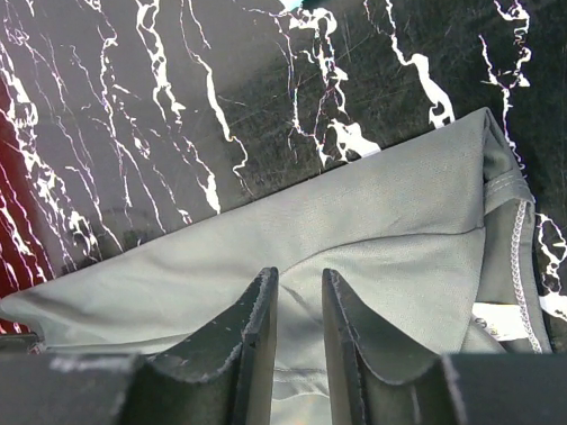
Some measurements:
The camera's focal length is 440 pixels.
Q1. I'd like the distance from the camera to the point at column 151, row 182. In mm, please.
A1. 373 mm.

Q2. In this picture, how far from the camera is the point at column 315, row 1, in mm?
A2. Depth: 254 mm.

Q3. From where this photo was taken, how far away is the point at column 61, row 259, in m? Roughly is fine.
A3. Looks like 0.49 m.

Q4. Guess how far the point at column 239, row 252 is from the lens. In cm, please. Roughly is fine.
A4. 34 cm.

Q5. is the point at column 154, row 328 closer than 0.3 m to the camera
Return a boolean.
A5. false

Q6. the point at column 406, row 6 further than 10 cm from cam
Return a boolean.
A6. true

